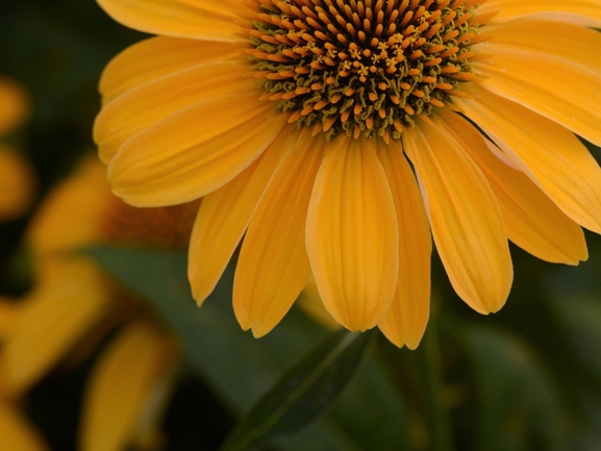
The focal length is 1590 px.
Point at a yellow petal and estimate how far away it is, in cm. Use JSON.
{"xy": [278, 242], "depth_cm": 23.7}
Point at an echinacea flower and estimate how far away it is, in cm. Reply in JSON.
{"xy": [371, 95], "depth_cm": 23.9}
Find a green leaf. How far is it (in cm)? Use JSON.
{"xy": [291, 402], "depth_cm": 23.7}
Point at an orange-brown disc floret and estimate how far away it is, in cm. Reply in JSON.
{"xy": [361, 24], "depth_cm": 24.5}
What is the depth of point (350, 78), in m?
0.241
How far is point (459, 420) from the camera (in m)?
0.342
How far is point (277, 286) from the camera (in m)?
0.234
